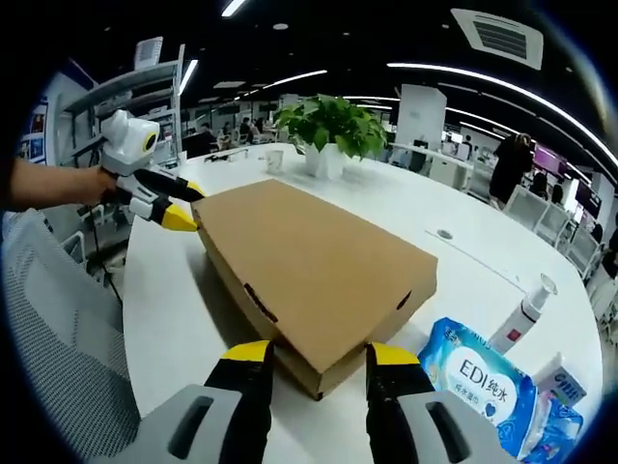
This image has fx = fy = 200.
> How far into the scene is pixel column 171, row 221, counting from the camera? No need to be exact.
19 cm.
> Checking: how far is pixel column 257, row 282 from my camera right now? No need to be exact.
13 cm.
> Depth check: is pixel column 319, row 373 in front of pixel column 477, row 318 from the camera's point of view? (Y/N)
Y.
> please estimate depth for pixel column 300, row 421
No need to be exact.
13 cm.
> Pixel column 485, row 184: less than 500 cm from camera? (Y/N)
Y.
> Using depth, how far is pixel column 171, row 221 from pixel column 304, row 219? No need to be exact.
16 cm.
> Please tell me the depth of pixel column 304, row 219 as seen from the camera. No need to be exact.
19 cm.
